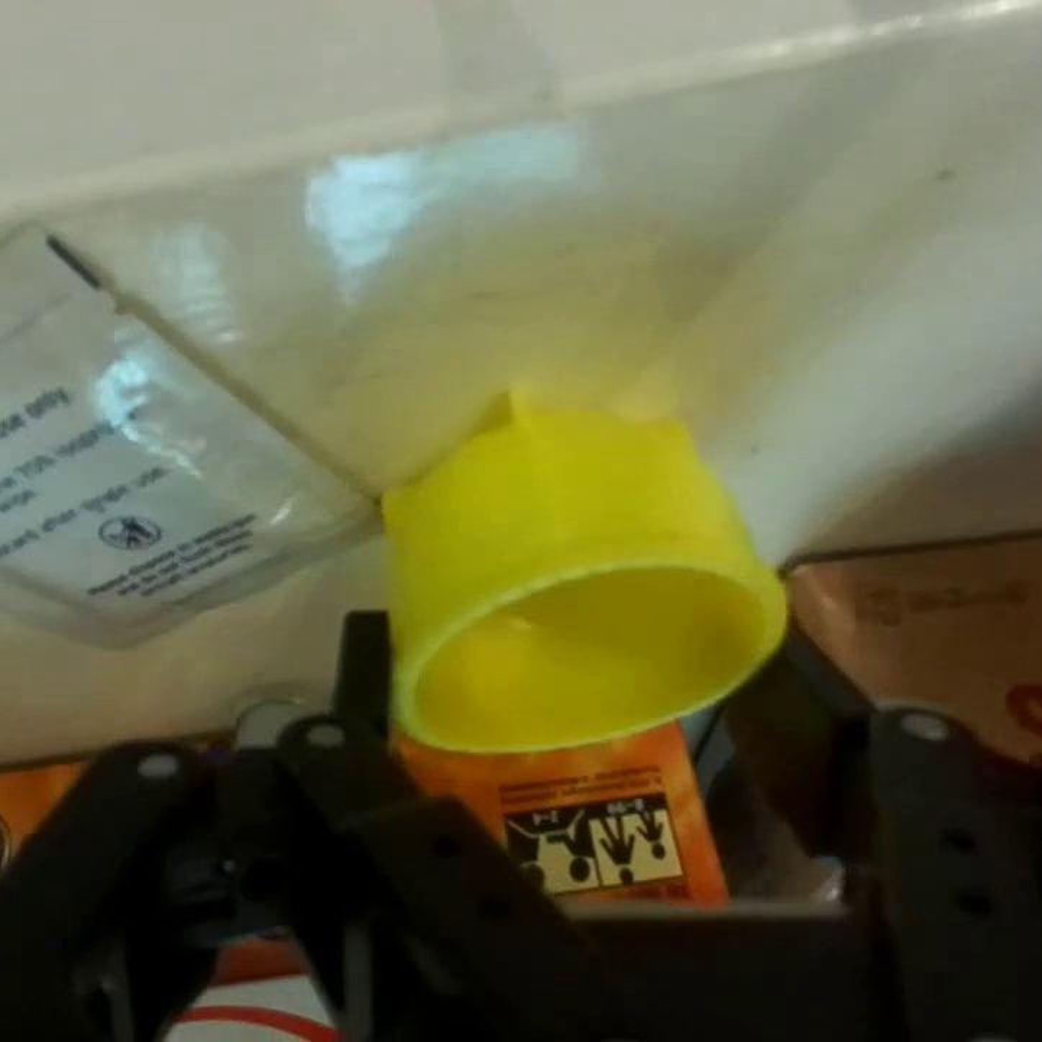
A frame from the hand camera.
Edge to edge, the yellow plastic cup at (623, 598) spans 4.9 cm.
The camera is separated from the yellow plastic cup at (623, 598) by 16.4 cm.
